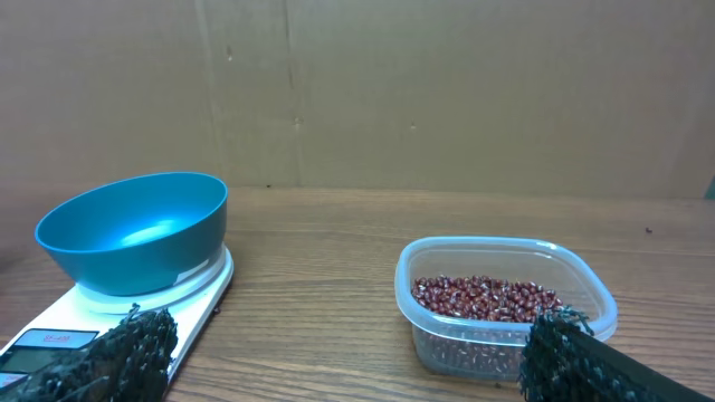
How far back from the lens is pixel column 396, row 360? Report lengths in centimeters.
30.8 cm.
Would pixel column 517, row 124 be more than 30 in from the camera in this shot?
Nope.
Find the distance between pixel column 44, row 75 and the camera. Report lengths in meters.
0.619 m.
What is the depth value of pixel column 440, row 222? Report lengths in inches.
20.4 in.
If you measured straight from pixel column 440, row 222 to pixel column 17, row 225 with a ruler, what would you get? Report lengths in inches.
25.0 in.
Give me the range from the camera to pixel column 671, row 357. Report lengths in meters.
0.303 m.
